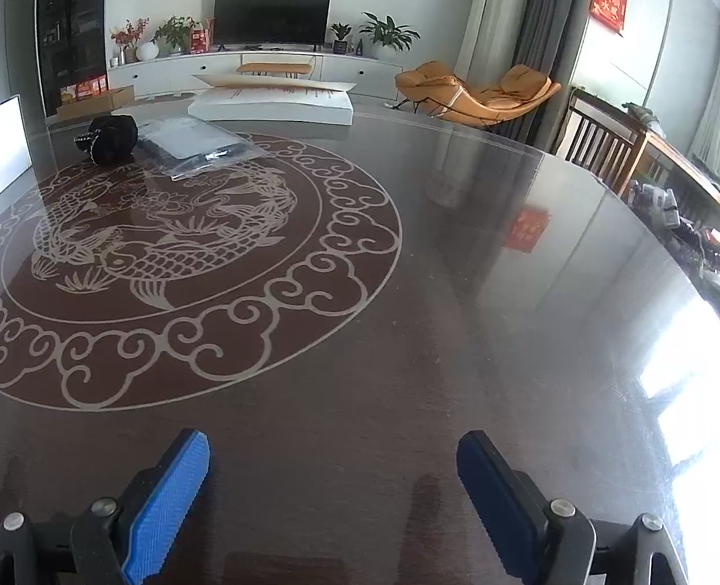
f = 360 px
Prompt: Can you tell me which is farther away, the surface at (591, 154) or the surface at (599, 392)? Answer in JSON.
Response: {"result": "surface at (591, 154)"}

Prompt: Out of the surface at (174, 200) and the surface at (524, 162), which one is the farther away? Answer in JSON.
Response: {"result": "surface at (524, 162)"}

Prompt: Estimate the distance between the camera and the surface at (469, 399). [cm] Answer in JSON.
Response: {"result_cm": 14.2}

